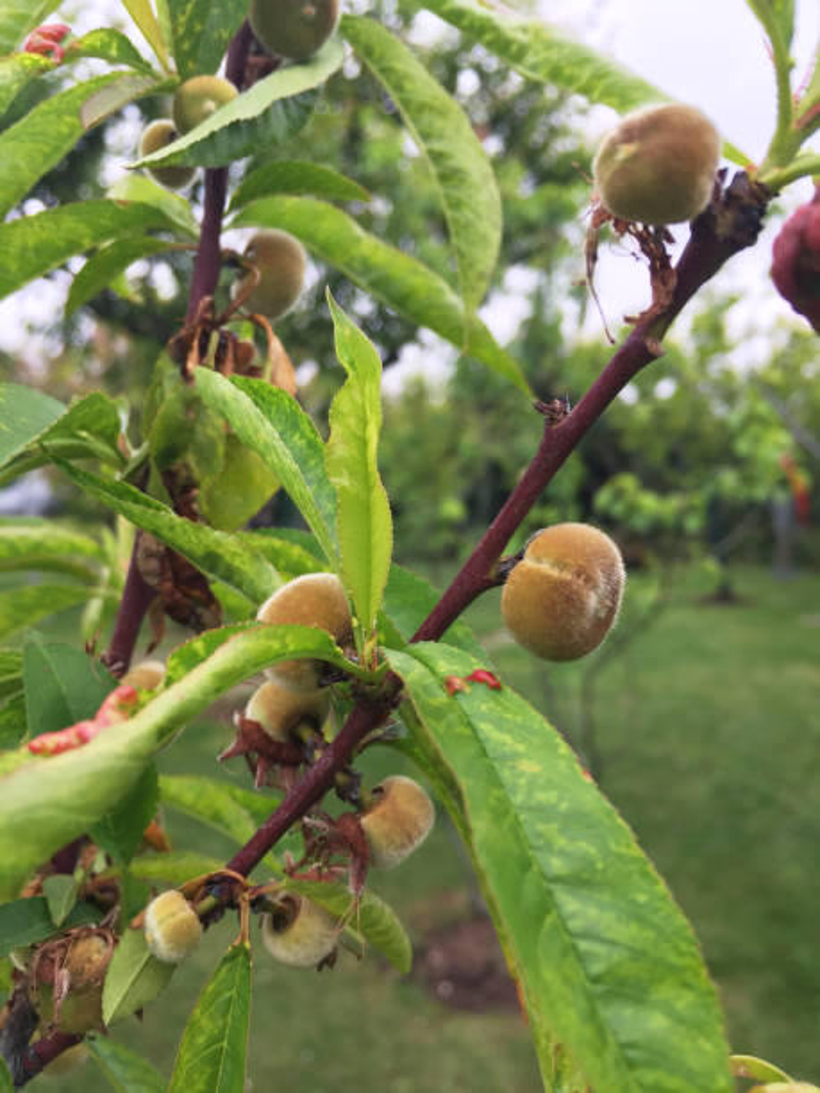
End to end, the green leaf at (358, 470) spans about 5.3 centimetres.
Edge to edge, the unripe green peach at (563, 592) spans 1.8 centimetres.
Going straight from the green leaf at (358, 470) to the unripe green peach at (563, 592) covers 3.8 centimetres.
